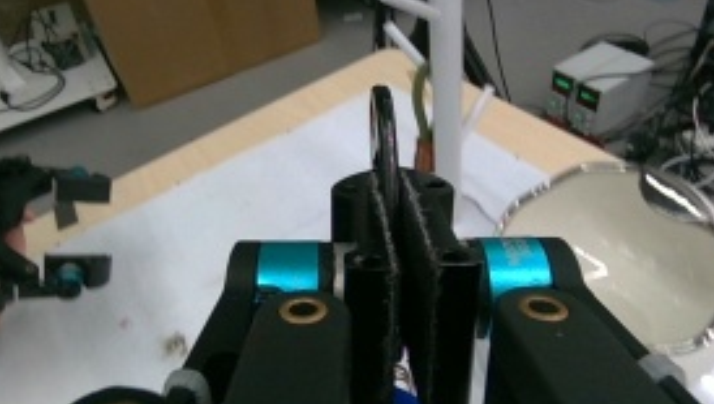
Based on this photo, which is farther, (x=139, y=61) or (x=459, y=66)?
(x=139, y=61)

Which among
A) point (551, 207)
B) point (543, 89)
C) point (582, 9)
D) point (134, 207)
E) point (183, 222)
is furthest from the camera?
point (582, 9)

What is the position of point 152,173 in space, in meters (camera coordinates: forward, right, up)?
(0.597, -0.220, 0.031)

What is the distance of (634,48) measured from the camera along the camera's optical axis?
71.71 inches

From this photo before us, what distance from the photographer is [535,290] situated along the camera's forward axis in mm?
75

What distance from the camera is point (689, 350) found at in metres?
0.273

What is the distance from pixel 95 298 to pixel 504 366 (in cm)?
45.5

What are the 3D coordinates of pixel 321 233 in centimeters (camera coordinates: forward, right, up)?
(48.0, -3.1, -2.6)

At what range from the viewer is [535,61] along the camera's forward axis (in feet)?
6.067

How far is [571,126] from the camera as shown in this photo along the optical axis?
154.8 centimetres

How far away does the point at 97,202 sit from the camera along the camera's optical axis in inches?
17.06

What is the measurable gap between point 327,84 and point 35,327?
1.364 feet

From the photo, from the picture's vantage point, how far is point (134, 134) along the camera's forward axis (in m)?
1.767

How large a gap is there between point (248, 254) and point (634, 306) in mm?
340

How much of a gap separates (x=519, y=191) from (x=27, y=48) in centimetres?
220.3

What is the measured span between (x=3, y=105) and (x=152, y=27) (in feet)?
1.905

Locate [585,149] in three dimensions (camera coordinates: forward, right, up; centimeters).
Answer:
(55.0, 21.6, 5.0)

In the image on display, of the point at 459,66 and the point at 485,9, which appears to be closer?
the point at 459,66

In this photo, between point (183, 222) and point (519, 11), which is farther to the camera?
point (519, 11)

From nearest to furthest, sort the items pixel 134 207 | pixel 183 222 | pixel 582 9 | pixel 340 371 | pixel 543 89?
pixel 340 371
pixel 183 222
pixel 134 207
pixel 543 89
pixel 582 9

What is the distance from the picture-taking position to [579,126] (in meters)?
1.528

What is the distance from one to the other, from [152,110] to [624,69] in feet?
4.652

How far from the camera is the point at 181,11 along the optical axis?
5.788 ft
